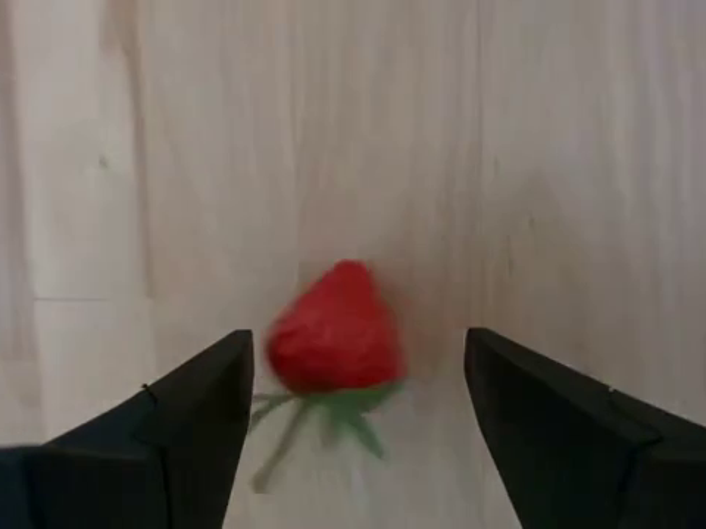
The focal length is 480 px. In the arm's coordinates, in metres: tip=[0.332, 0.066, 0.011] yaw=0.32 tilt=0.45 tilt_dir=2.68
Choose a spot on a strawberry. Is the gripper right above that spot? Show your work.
Strawberry: at (334, 331)
Where the gripper would land: (358, 349)
Error right in the image ≈ -0.005 m
Error up in the image ≈ 0.004 m
Image right, in the arm's axes = (cos(yaw), sin(yaw)) = (cos(0.32), sin(0.32)) = (0.949, 0.315)
Image up, in the arm's axes = (-sin(yaw), cos(yaw)) = (-0.315, 0.949)
Move = error right · image right + error up · image up = -0.005 · (0.949, 0.315) + 0.004 · (-0.315, 0.949) = (-0.006, 0.002) m
Target = tip + move = (0.332, 0.066) + (-0.006, 0.002) = (0.326, 0.068) m
Distance to move = √((-0.006)² + 0.002²) = 0.006 m
Lined up (within 0.02 m)? 0.006 < 0.02, so yes
